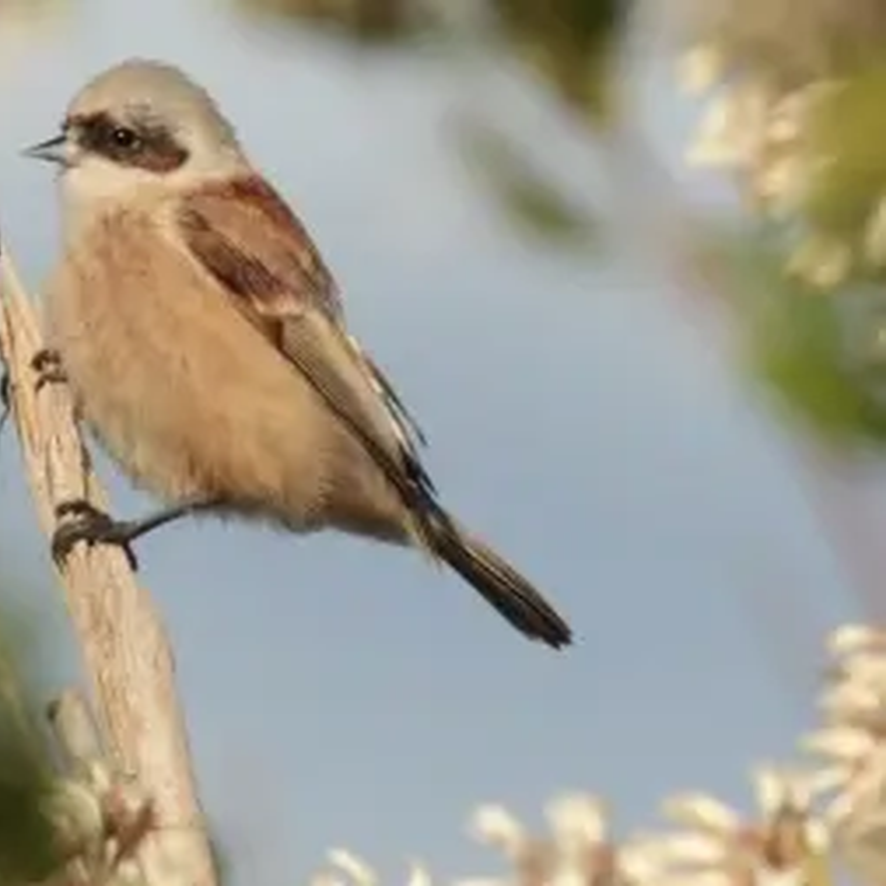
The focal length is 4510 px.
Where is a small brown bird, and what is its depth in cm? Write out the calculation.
Location: (229, 341)
Edge pixels: (68, 110), (544, 642)
Apparent size = √((544 - 68)² + (642 - 110)²) = 714 px
Real size ≈ 9.7 cm
Depth = focal length × real size / apparent size = 4510 × 9.7 / 714 = 61.3 cm
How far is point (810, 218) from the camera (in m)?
0.281
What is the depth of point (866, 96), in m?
0.279
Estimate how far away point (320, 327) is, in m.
0.617
